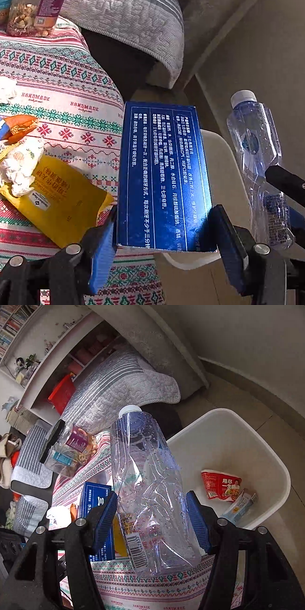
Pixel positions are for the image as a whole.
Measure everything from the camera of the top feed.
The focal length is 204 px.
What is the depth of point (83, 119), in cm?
24.6
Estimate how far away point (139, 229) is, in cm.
10.3
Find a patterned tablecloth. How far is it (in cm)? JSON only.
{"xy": [7, 222], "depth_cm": 14.5}
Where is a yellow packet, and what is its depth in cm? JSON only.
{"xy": [56, 202], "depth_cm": 17.4}
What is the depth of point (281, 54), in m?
0.55
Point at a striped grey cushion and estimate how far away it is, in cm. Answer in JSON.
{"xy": [122, 7], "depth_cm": 32.3}
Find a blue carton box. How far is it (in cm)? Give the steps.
Location: (164, 173)
Edges: (119, 177), (208, 182)
Size in pixels = sqrt((208 - 119)^2 + (182 - 177)^2) = 89 px
Physical size ≈ 5.4 cm
Depth = focal length * physical size / size in pixels = 204 * 5.4 / 89 = 12.4 cm
